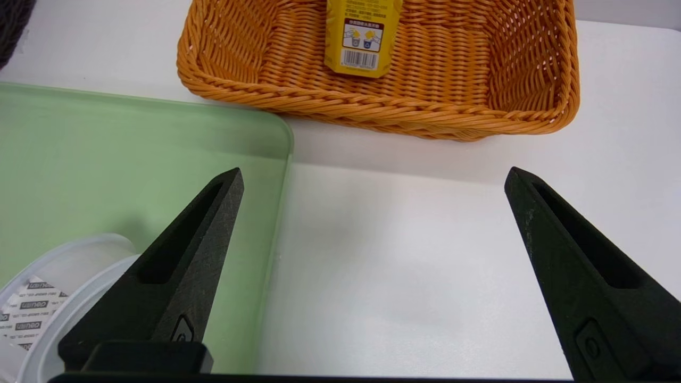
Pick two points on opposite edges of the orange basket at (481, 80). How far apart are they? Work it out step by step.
Actual size: about 29.2 cm
Opposite edges: (178, 70), (578, 70)
Size in the image = 578 - 178 = 400 px
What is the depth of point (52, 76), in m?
0.35
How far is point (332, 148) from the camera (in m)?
0.33
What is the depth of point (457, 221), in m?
0.31
